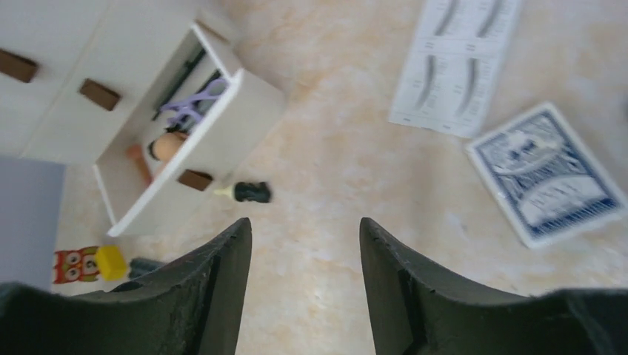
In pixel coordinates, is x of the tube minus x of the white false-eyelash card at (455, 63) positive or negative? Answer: negative
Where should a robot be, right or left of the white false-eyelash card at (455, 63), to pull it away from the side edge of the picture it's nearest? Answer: left
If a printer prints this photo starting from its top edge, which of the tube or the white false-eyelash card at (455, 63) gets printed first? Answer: the white false-eyelash card
